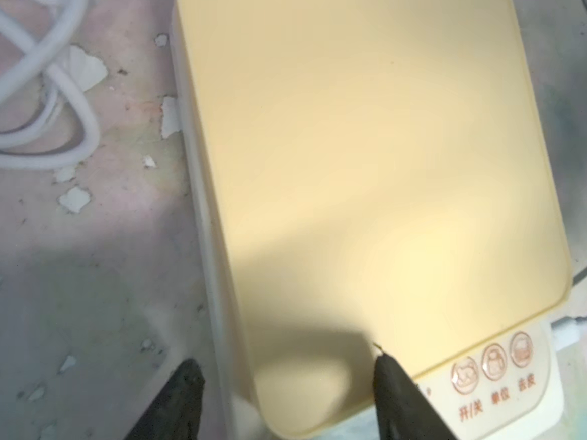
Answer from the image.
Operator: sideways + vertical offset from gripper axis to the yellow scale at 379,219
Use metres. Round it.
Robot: 0.03 m right, 0.03 m up.
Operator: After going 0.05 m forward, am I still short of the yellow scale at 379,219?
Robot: No.
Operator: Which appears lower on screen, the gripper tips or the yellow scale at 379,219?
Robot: The gripper tips.
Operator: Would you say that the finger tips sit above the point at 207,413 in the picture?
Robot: Yes.
